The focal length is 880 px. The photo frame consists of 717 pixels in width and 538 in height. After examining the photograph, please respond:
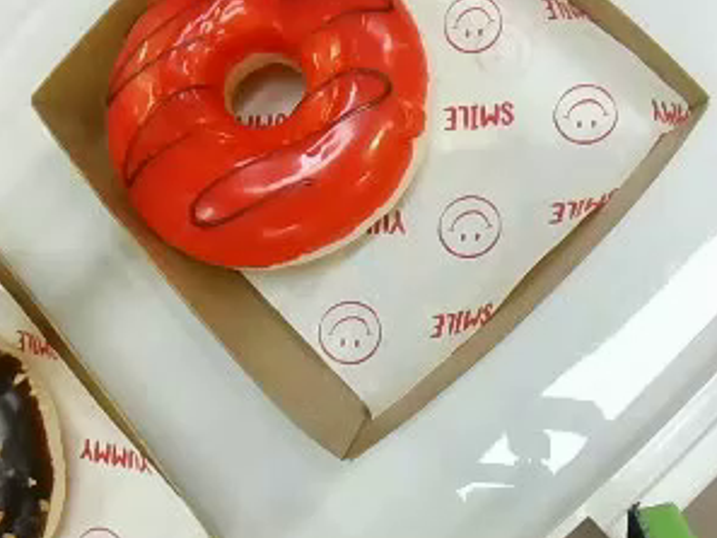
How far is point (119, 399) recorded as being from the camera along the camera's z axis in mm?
253

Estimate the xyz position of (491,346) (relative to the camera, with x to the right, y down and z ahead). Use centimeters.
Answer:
(3.6, 2.1, 23.7)

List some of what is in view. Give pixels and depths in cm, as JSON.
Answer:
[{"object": "red-glazed donut", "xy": [266, 109], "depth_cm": 24.6}]

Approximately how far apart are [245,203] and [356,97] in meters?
0.039

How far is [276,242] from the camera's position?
0.741ft

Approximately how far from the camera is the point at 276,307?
0.250 m

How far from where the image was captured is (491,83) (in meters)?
0.249

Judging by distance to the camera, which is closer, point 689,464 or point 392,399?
point 689,464

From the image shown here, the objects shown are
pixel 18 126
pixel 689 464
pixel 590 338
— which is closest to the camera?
pixel 689 464

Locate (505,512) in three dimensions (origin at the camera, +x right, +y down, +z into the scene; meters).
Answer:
(0.040, 0.065, 0.228)

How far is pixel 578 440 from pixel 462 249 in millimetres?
62

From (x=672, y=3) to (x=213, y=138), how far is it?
0.140 metres

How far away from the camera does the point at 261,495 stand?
0.243 m

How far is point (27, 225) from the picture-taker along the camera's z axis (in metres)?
0.267

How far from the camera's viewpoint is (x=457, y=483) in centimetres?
23.4

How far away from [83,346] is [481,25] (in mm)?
154

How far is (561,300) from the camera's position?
237 mm
